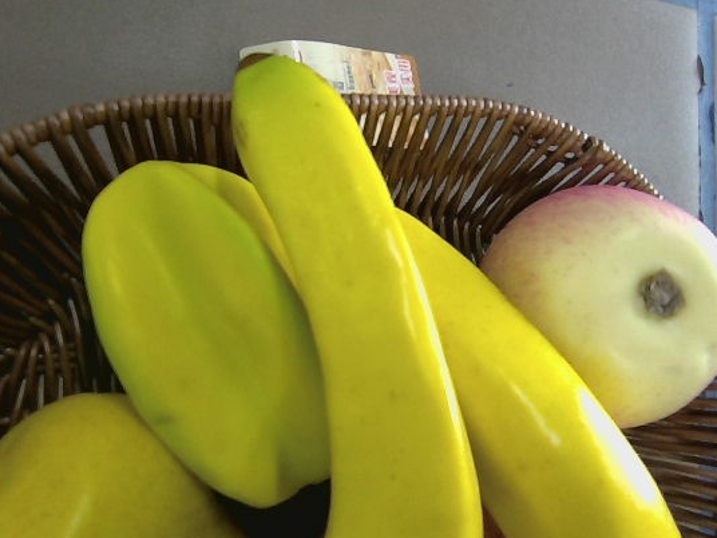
Q1. I'd like the distance from the camera to the spot at pixel [102, 106]. I need it in cm.
A1. Around 17.2 cm.

Q2. Looking from the camera, how much further away is the spot at pixel [694, 72] than the spot at pixel [159, 362], in cm?
A2. Around 15.9 cm.

Q3. What distance separates the spot at pixel [327, 383] from the camera, in cm?
A3. Around 12.6 cm.

Q4. depth of the spot at pixel [233, 256]
I need it in cm.
A4. Around 14.7 cm.

